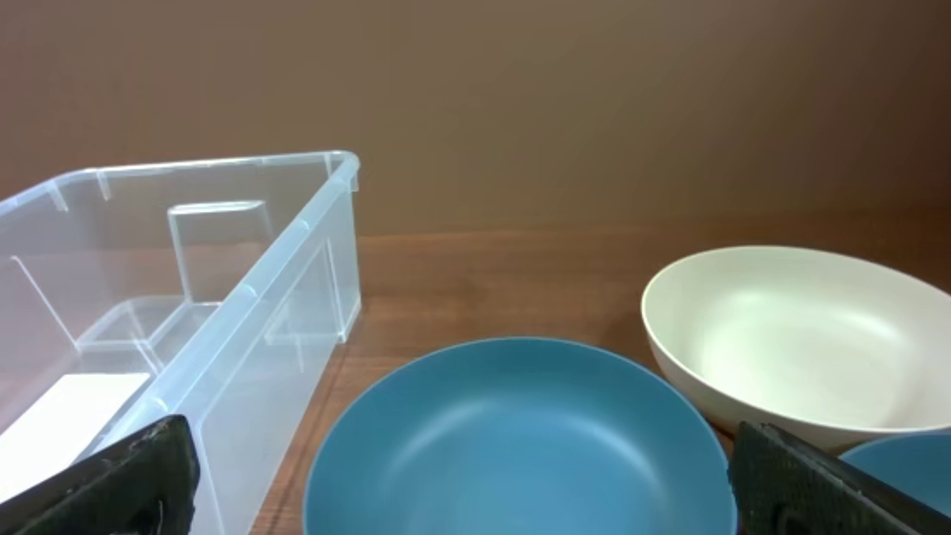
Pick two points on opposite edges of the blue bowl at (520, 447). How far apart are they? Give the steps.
Real span: about 20.0 cm
Edge pixels: (323, 445), (718, 445)
Span in pixels = 718 - 323 = 395 px
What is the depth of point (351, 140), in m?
0.602
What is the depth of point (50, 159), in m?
0.629
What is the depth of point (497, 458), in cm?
33.2
